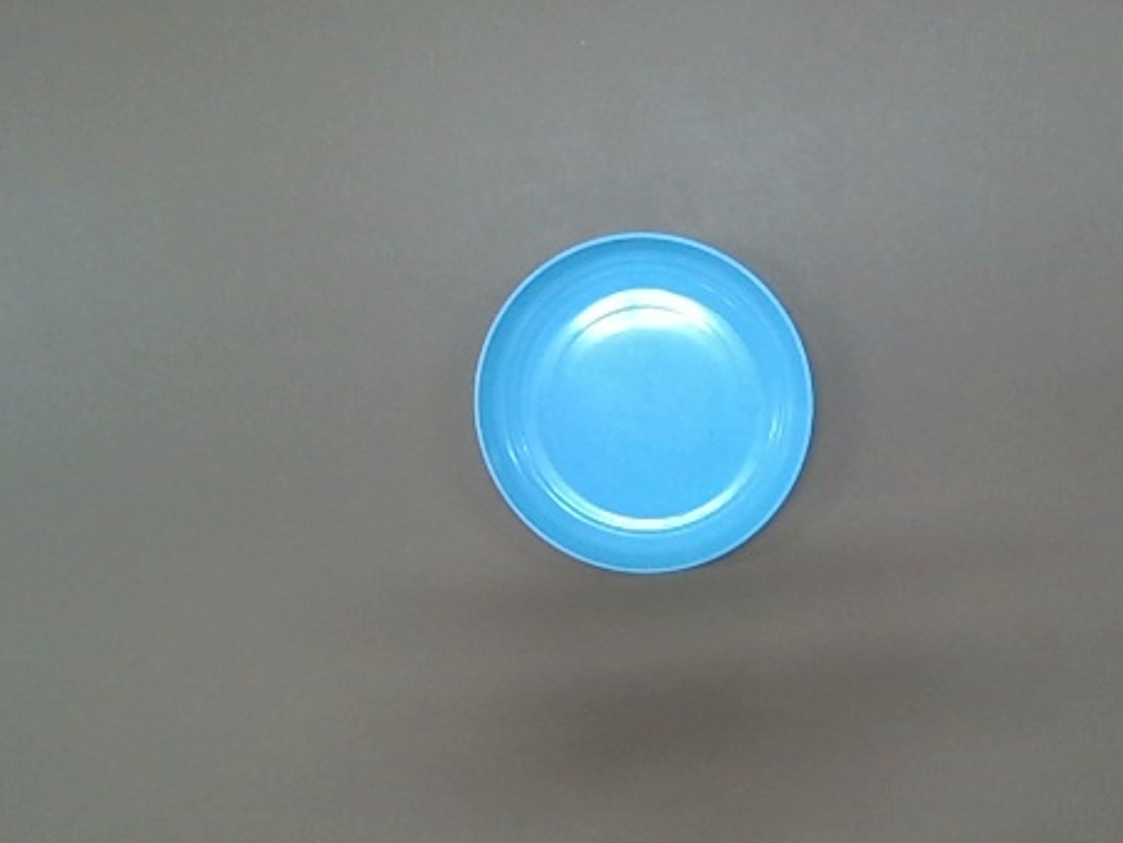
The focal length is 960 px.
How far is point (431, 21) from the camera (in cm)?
54.7
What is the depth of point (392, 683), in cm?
61.7
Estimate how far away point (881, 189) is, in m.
0.556
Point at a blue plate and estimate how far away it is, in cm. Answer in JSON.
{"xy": [641, 384], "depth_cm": 57.3}
